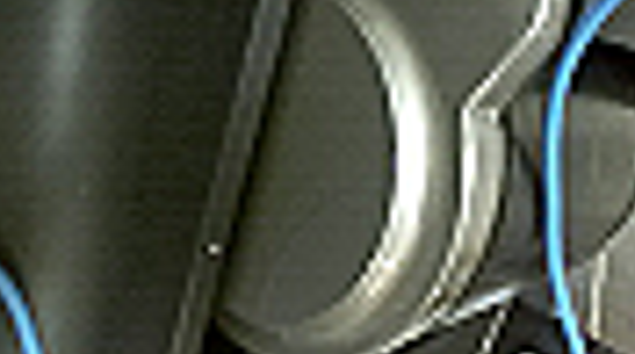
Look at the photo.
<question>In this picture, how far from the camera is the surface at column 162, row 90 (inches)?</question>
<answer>6.9 inches</answer>
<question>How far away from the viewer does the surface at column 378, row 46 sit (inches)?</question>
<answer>6.2 inches</answer>
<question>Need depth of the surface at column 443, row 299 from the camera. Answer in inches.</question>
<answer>6.5 inches</answer>
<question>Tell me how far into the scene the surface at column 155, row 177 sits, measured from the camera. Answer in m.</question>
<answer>0.181 metres</answer>
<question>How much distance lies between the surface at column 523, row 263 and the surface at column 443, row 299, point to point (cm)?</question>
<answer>3.9 centimetres</answer>
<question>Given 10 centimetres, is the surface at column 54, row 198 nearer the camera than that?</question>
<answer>No</answer>
